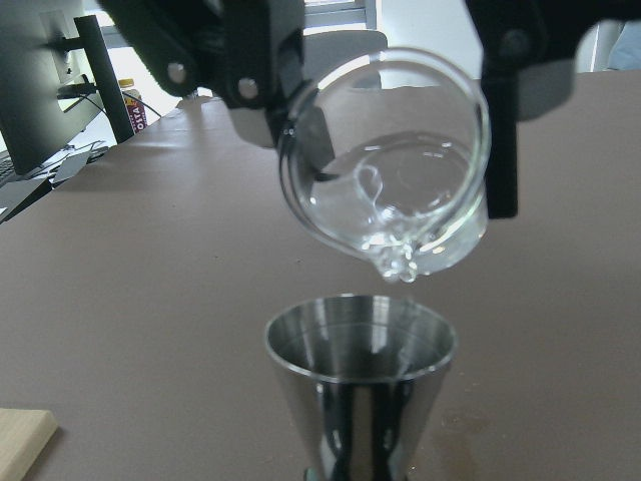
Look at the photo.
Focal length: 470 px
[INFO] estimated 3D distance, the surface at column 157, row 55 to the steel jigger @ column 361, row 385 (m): 0.095
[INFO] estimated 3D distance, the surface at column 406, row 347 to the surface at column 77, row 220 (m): 0.620
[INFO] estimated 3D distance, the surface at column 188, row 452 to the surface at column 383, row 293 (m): 0.211
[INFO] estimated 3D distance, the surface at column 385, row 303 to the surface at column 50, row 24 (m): 0.987
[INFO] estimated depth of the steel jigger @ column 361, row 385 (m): 0.099
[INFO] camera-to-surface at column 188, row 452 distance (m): 0.302
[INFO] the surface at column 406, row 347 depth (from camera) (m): 0.131
